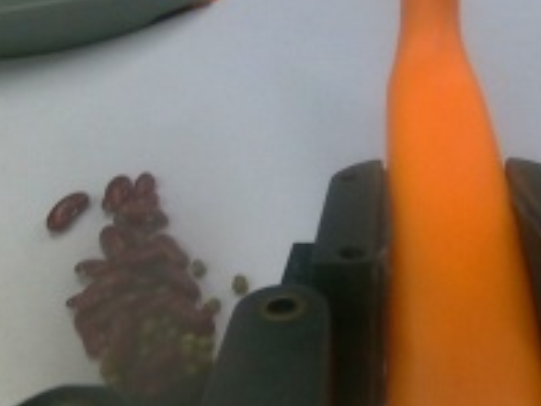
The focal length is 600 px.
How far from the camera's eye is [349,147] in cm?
21.7

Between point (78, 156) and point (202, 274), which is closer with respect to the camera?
point (202, 274)

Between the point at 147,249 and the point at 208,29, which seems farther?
the point at 208,29

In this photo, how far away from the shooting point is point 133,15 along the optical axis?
29.7 cm

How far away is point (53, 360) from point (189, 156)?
0.084 m

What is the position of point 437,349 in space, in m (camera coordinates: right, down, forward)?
(0.021, 0.019, 0.076)

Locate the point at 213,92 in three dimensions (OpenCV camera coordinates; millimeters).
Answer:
(-23, -46, 258)

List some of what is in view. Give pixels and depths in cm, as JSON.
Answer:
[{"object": "handle", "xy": [434, 51], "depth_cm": 10.4}, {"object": "beans", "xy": [131, 285], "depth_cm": 19.3}]

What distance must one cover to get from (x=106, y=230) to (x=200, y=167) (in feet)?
0.126

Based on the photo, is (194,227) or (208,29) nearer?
(194,227)

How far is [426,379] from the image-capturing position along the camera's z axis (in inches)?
2.91

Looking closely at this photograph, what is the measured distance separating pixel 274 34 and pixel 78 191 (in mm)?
114

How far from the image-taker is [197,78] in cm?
26.7

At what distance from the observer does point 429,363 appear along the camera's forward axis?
7.5cm

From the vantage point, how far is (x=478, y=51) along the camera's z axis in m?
0.244

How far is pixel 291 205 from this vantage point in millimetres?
204

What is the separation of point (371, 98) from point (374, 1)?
79 mm

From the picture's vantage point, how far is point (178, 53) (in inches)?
11.17
